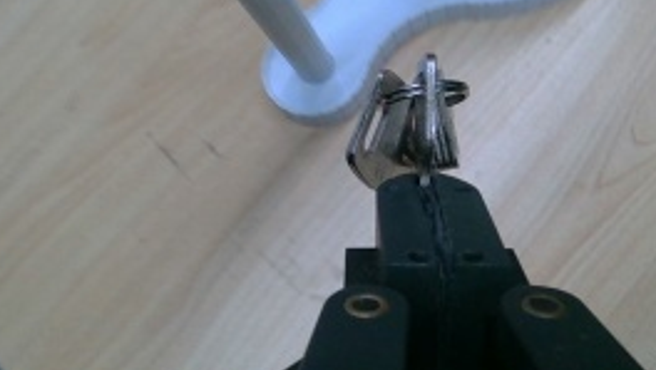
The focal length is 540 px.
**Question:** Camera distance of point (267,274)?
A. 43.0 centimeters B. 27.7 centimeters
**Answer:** B

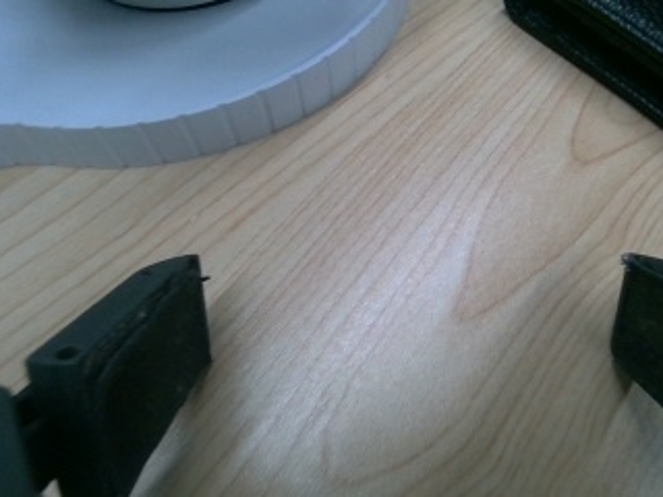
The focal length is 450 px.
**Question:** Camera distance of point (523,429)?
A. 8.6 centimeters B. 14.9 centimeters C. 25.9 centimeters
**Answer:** A

